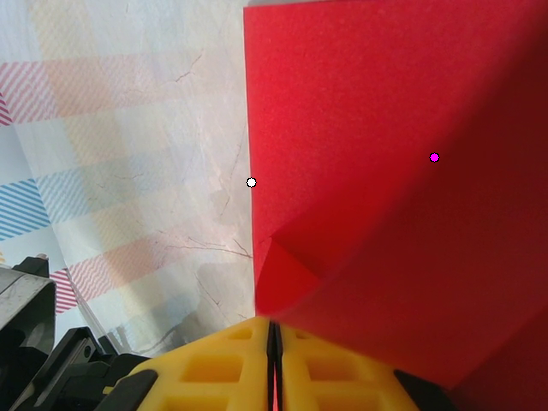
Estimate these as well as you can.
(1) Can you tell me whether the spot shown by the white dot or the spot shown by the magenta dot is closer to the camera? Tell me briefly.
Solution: The spot shown by the magenta dot is the nearer one.
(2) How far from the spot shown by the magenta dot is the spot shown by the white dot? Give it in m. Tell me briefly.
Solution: Roughly 0.046 m in a straight line.
